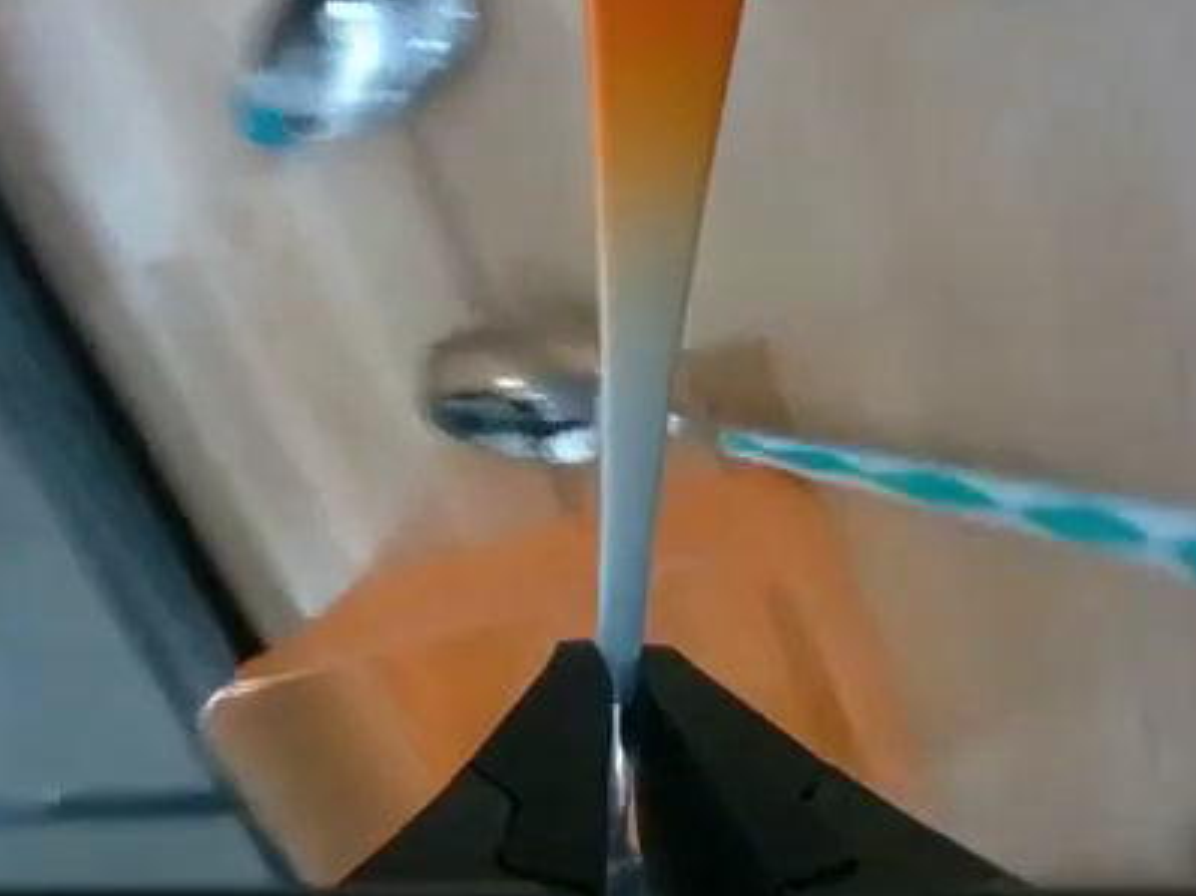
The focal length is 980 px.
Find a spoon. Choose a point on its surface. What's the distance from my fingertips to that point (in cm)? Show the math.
Where the fingertips would meet: at (621, 684), depth ~ 11.0 cm
Spoon: at (374, 22), depth ~ 22.5 cm
Forward = object depth - fingertip depth = 22.5 - 11.0 = 11.5 cm
Right of the fingertips ~ -4.7 cm
Down from the fingertips ~ -13.3 cm
Distance = sqrt(forward**2 + right**2 + down**2) = sqrt(11.5**2 + (-4.7)**2 + (-13.3)**2) = 18.2 cm
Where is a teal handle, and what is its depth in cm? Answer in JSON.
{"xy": [1167, 536], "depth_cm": 23.0}
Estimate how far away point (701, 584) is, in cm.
22.9
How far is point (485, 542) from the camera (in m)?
0.305
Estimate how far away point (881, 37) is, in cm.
20.9
